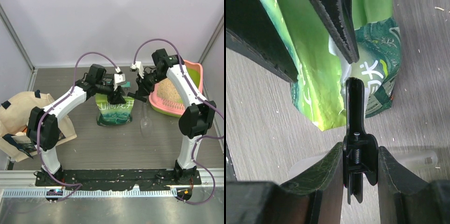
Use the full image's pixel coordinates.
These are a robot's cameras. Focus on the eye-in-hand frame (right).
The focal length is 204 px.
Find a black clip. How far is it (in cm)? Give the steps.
Pixel: (354, 106)
Endpoints: (344, 140), (376, 140)
Span in pixels = 376 - 344 = 32 px
Real span: about 2.2 cm
Distance from the camera = focal length * real span / span in pixels = 204 * 2.2 / 32 = 14.0 cm
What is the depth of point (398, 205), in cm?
5.3
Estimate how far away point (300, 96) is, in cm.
20.1
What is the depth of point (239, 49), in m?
0.11
